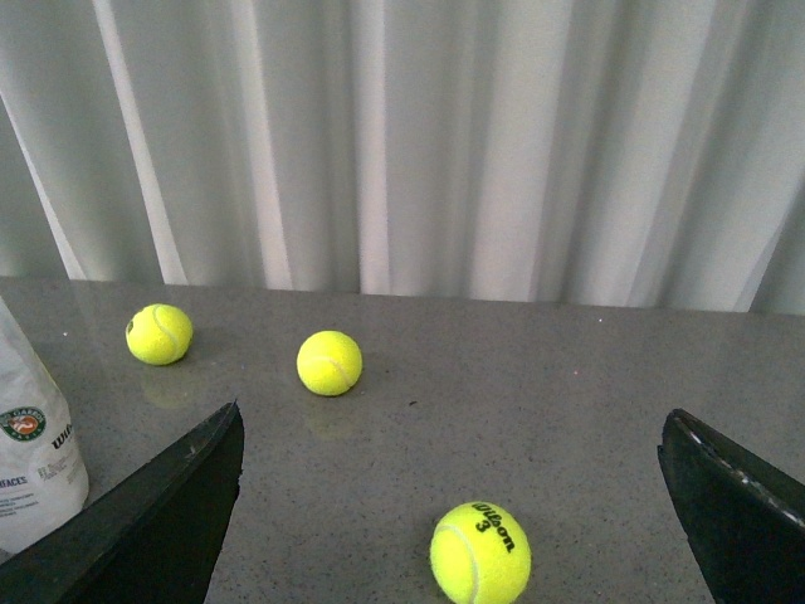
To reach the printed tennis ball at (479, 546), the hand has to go right.
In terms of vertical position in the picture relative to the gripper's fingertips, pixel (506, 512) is further down.
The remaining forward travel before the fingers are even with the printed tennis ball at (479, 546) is 11.6 cm.
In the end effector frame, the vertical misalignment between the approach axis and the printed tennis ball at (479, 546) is 21.0 cm down.
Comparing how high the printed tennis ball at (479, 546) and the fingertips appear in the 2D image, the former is lower.
